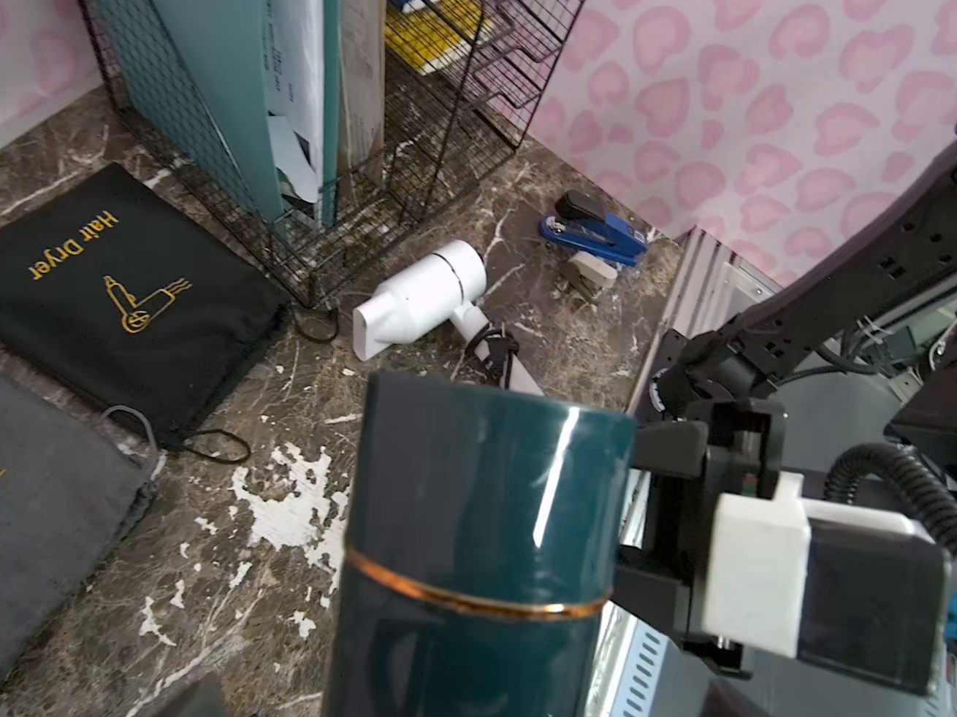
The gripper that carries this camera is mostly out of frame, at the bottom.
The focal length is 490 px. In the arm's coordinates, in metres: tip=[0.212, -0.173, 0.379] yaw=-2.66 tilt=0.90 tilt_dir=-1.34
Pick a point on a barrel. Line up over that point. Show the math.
Barrel: pixel (470, 594)
Where the gripper would land: (457, 701)
Error right in the image ~ -0.002 m
Error up in the image ~ 0.017 m
Image right, in the arm's axes = (cos(yaw), sin(yaw)) = (cos(-2.66), sin(-2.66)) = (-0.886, -0.463)
Image up, in the arm's axes = (-sin(yaw), cos(yaw)) = (0.463, -0.886)
Move = error right * image right + error up * image up = -0.002 * (-0.886, -0.463) + 0.017 * (0.463, -0.886) = (0.010, -0.014) m
New position = tip + move = (0.212, -0.173) + (0.010, -0.014) = (0.222, -0.187) m
Distance to move = sqrt(0.010**2 + (-0.014)**2) = 0.017 m
Lined up before moving (within 0.02 m)? 0.017 < 0.02, so yes
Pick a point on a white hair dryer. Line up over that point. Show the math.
White hair dryer: pixel (424, 298)
Where the gripper would land: (457, 701)
Error right in the image ~ 0.061 m (measured in the arm's xy plane; from this camera angle, the point appears left of the landing spot)
Error up in the image ~ 0.312 m
Image right, in the arm's axes = (cos(yaw), sin(yaw)) = (cos(-2.66), sin(-2.66)) = (-0.886, -0.463)
Image up, in the arm's axes = (-sin(yaw), cos(yaw)) = (0.463, -0.886)
Move = error right * image right + error up * image up = 0.061 * (-0.886, -0.463) + 0.312 * (0.463, -0.886) = (0.090, -0.305) m
New position = tip + move = (0.212, -0.173) + (0.090, -0.305) = (0.302, -0.478) m
Distance to move = sqrt(0.090**2 + (-0.305)**2) = 0.318 m
Lined up before moving (within 0.02 m)? 0.318 >= 0.02, so no
